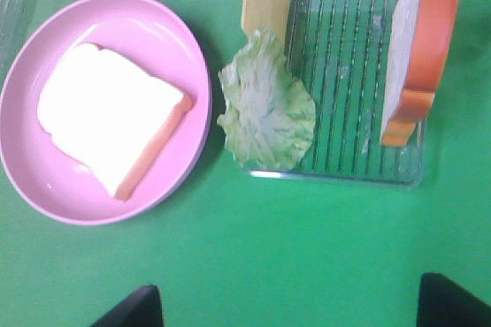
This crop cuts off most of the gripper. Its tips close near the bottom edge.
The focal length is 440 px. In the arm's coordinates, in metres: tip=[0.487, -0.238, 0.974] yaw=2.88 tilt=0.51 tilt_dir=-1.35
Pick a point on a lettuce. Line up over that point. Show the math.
Lettuce: at (267, 123)
Spot straight below the gripper: (349, 260)
Error right in the picture ≈ -0.062 m
Error up in the picture ≈ 0.109 m
Picture right, in the arm's axes = (cos(yaw), sin(yaw)) = (cos(2.88), sin(2.88)) = (-0.966, 0.259)
Picture up, in the arm's axes = (-sin(yaw), cos(yaw)) = (-0.259, -0.966)
Move = error right * picture right + error up * picture up = -0.062 * (-0.966, 0.259) + 0.109 * (-0.259, -0.966) = (0.032, -0.121) m
Goal = tip + move = (0.487, -0.238) + (0.032, -0.121) = (0.519, -0.359) m
Distance to move = sqrt(0.032^2 + (-0.121)^2) = 0.125 m
Lined up to begin with (within 0.02 m)? 0.125 >= 0.02, so no
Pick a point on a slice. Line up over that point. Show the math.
Slice: at (108, 114)
Spot straight below the gripper: (349, 260)
Error right in the picture ≈ -0.204 m
Error up in the picture ≈ 0.123 m
Picture right, in the arm's axes = (cos(yaw), sin(yaw)) = (cos(2.88), sin(2.88)) = (-0.966, 0.259)
Picture up, in the arm's axes = (-sin(yaw), cos(yaw)) = (-0.259, -0.966)
Move = error right * picture right + error up * picture up = -0.204 * (-0.966, 0.259) + 0.123 * (-0.259, -0.966) = (0.165, -0.172) m
Goal = tip + move = (0.487, -0.238) + (0.165, -0.172) = (0.652, -0.410) m
Distance to move = sqrt(0.165^2 + (-0.172)^2) = 0.238 m
Lined up to begin with (within 0.02 m)? 0.238 >= 0.02, so no
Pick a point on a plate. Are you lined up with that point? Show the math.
Plate: at (141, 30)
Spot straight below the gripper: (349, 260)
Error right in the picture ≈ -0.191 m
Error up in the picture ≈ 0.209 m
Picture right, in the arm's axes = (cos(yaw), sin(yaw)) = (cos(2.88), sin(2.88)) = (-0.966, 0.259)
Picture up, in the arm's axes = (-sin(yaw), cos(yaw)) = (-0.259, -0.966)
Move = error right * picture right + error up * picture up = -0.191 * (-0.966, 0.259) + 0.209 * (-0.259, -0.966) = (0.130, -0.251) m
Goal = tip + move = (0.487, -0.238) + (0.130, -0.251) = (0.617, -0.489) m
Distance to move = sqrt(0.130^2 + (-0.251)^2) = 0.283 m
Lined up (within 0.02 m)? 0.283 >= 0.02, so no
